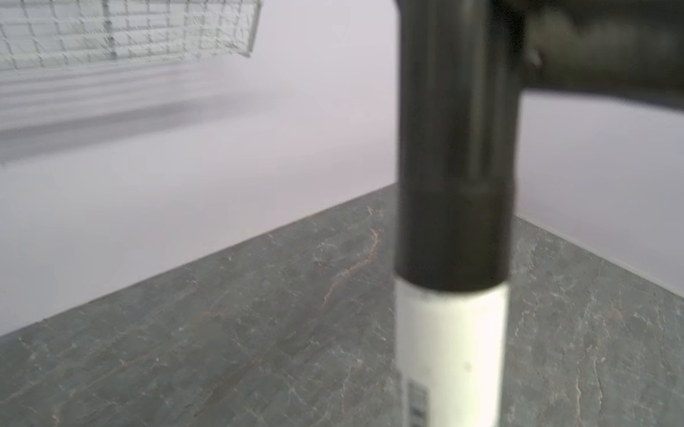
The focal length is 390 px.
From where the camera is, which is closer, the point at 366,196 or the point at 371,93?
the point at 371,93

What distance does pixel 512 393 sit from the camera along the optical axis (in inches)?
14.03

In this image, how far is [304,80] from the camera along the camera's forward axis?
1.953 ft

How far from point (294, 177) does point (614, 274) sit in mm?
496

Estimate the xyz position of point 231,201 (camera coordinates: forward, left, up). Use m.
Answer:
(0.592, 0.143, 0.014)

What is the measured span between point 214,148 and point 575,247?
53.4 cm

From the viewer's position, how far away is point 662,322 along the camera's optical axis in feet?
1.335

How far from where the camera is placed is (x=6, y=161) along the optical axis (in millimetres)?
458

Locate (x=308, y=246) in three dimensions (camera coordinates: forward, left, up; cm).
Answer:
(59.5, 4.2, -4.6)

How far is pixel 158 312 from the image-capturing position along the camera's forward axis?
505 millimetres

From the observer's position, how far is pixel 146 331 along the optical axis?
0.480 m

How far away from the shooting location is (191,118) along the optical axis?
0.533m

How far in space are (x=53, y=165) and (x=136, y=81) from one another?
0.372ft

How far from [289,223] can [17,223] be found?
0.296 metres

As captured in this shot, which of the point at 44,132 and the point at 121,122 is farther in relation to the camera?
the point at 121,122

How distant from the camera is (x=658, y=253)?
0.501m

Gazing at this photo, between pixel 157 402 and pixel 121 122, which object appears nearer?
pixel 157 402
